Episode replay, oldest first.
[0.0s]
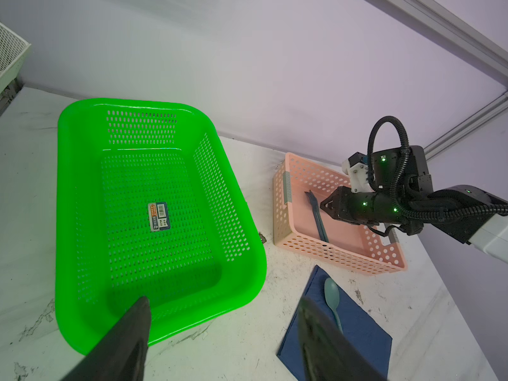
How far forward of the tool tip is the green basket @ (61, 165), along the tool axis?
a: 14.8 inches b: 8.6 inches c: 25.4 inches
b
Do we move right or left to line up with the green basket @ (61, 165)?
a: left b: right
a
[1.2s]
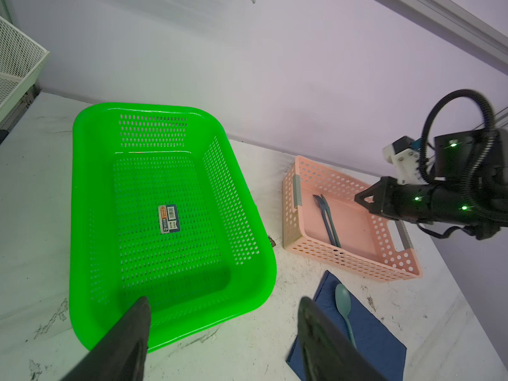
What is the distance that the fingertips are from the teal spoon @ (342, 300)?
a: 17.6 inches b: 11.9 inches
a
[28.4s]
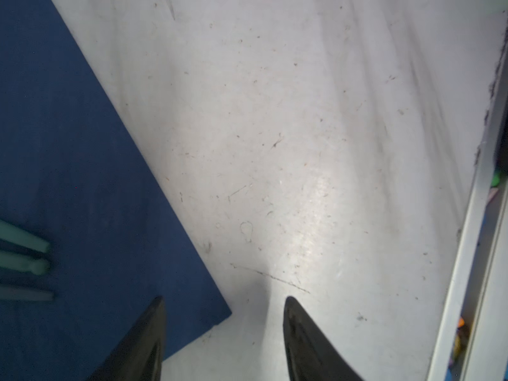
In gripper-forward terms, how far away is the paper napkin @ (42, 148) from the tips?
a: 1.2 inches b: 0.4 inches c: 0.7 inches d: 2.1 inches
d
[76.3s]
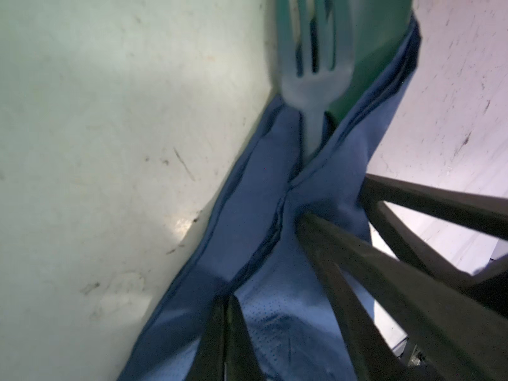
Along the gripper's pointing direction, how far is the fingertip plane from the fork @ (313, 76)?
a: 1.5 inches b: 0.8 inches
b
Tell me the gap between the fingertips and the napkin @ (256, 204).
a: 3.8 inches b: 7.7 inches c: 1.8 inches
c
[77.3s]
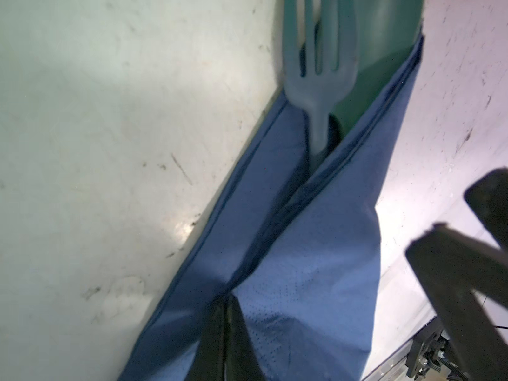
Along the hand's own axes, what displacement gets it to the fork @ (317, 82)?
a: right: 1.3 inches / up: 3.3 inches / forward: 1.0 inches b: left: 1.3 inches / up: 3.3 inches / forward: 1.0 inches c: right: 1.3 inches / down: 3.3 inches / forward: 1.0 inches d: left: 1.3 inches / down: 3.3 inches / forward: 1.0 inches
a
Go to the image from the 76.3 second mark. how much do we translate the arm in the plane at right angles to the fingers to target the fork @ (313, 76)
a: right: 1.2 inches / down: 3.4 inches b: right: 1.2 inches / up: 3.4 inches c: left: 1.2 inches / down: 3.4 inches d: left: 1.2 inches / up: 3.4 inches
b
